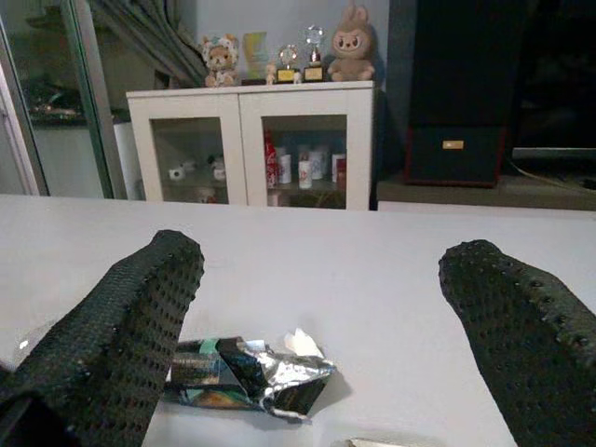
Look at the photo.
Depth-wise, the foil wrapper at pixel 247,373 or the point at 372,144: which comes first? the foil wrapper at pixel 247,373
From this vantage point, how far off is the point at 148,100? I need it in m. approx. 1.054 m
Tell which is farther away: the point at 87,326 or the point at 399,32. the point at 399,32
Range to the point at 554,399? I need it in m. approx. 0.064 m
What's the 3D distance the foil wrapper at pixel 247,373 to the point at 87,326? I need it in m. approx. 0.164 m
Tell me the distance from the camera to the point at 158,247. I need it in m. approx. 0.087 m
Give me the range from the camera to the point at 384,46. I need it in m. approx. 1.141 m
